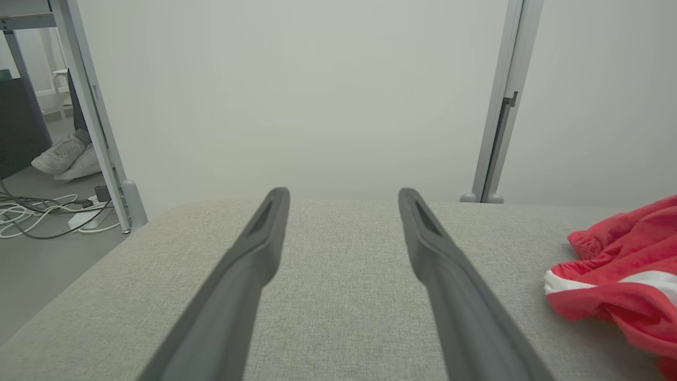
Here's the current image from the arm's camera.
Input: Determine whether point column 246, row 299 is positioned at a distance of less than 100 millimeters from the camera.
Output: yep
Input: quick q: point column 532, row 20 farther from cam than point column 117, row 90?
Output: nope
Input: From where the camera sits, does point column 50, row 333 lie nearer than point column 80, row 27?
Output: yep
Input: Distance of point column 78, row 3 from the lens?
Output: 641 millimeters
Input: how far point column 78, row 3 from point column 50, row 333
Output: 761 millimeters
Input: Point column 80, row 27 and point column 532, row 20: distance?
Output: 1028 millimeters
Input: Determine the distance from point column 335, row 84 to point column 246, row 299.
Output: 648 millimeters
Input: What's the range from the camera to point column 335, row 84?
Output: 657 millimeters
